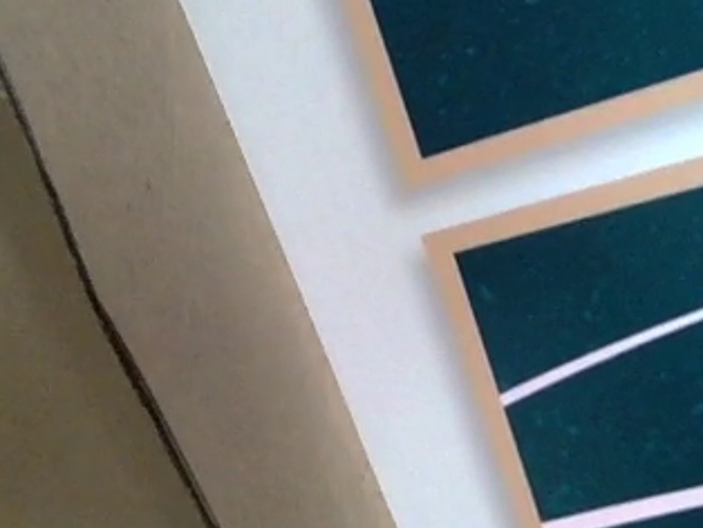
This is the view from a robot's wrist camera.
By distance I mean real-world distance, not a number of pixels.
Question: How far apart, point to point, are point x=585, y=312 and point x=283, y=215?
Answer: about 139 mm

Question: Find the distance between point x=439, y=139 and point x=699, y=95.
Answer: about 100 mm

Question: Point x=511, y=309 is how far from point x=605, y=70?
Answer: about 105 mm

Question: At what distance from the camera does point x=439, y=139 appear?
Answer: about 377 mm

